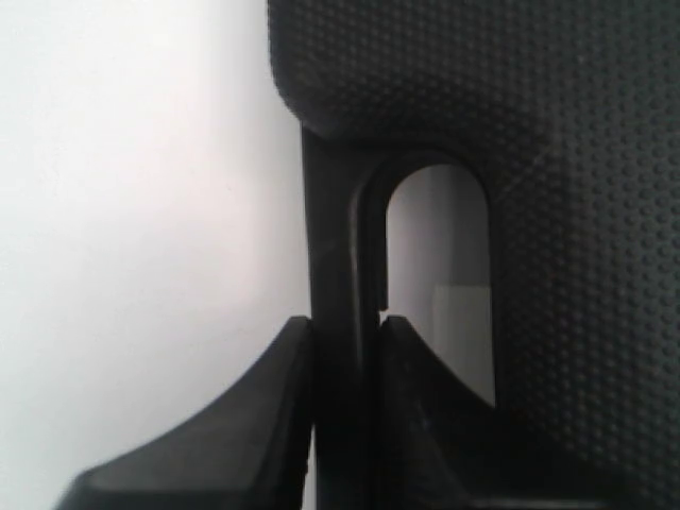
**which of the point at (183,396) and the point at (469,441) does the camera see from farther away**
The point at (183,396)

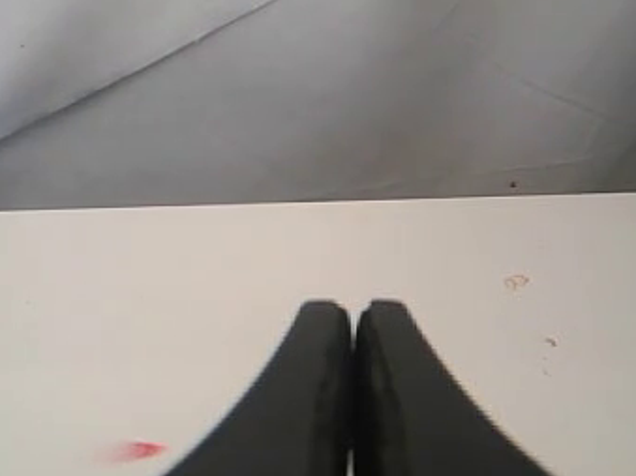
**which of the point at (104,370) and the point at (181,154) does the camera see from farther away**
The point at (181,154)

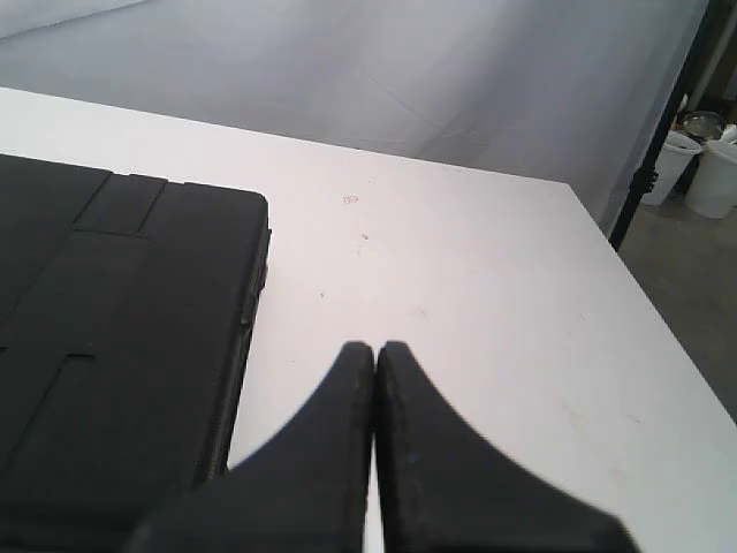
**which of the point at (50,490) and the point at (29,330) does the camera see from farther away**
The point at (29,330)

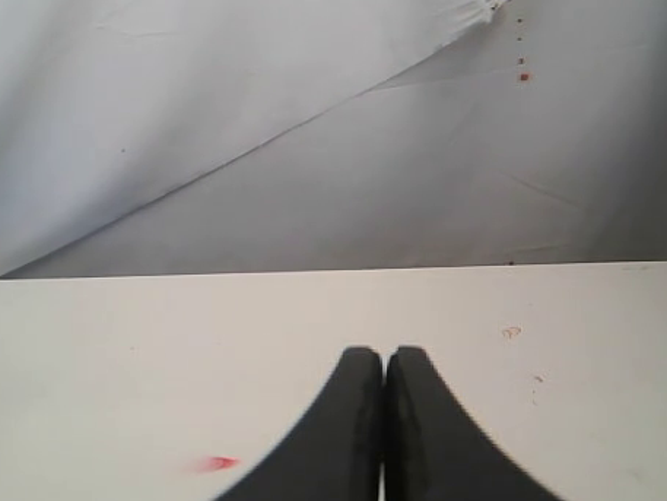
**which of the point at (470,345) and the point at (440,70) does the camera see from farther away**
The point at (440,70)

